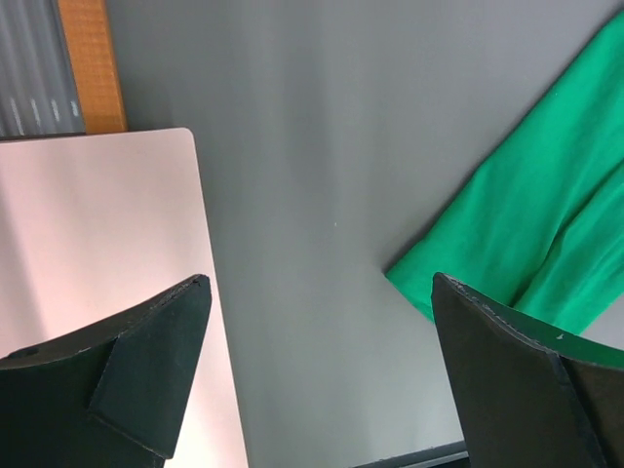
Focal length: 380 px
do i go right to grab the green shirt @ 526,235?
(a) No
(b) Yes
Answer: (b) Yes
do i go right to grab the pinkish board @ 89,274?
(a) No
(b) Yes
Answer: (a) No
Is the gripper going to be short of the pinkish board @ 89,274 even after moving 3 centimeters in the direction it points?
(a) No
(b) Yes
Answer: (b) Yes
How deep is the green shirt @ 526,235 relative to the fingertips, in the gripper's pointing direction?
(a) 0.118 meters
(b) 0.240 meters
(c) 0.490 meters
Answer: (a) 0.118 meters
